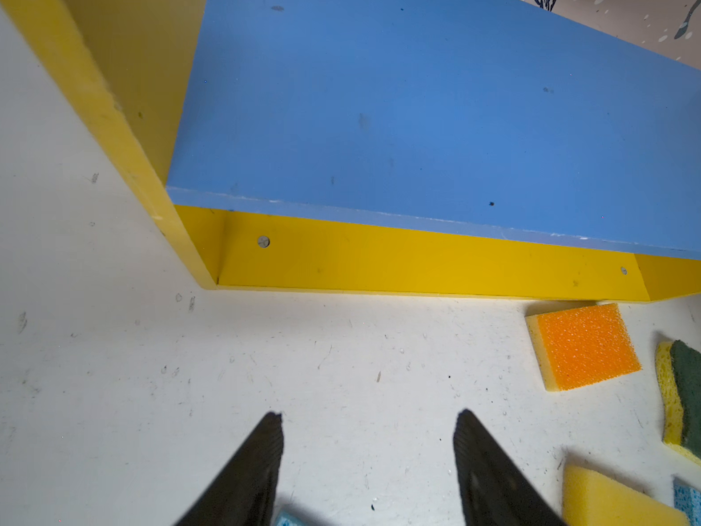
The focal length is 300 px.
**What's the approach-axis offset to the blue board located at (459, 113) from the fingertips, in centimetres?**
13.0 centimetres

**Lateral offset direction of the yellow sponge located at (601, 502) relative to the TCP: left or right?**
right

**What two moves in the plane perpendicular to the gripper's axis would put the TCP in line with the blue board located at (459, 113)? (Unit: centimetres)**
right: 5.4 centimetres / up: 7.7 centimetres

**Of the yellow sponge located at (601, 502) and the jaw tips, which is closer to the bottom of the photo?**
the yellow sponge located at (601, 502)

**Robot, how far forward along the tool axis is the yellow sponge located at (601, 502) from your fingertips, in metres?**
0.072 metres

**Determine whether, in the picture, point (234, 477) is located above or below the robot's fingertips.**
below

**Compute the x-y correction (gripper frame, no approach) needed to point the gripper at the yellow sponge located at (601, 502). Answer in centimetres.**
right: 19.5 centimetres / down: 19.8 centimetres

